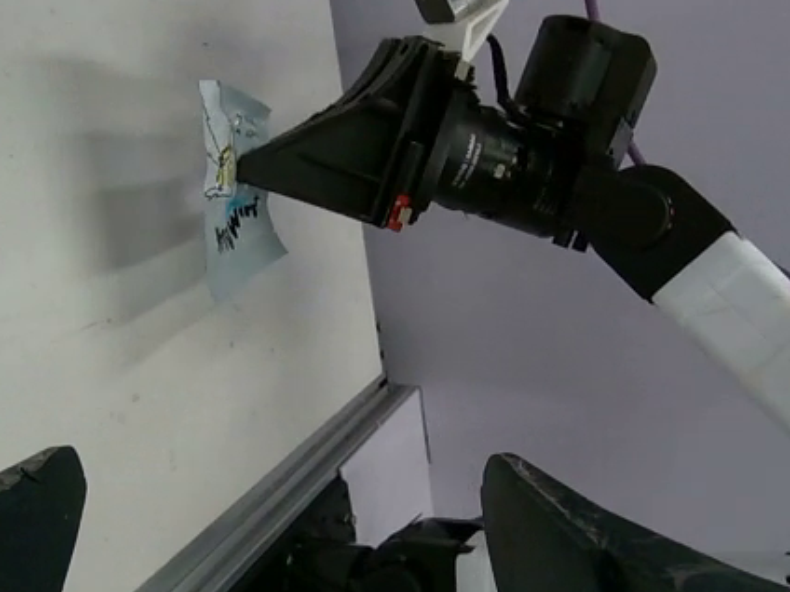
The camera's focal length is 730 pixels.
How far is the silver-blue packet from where the fingertips are? Don't use digits.
Answer:
Eleven inches.
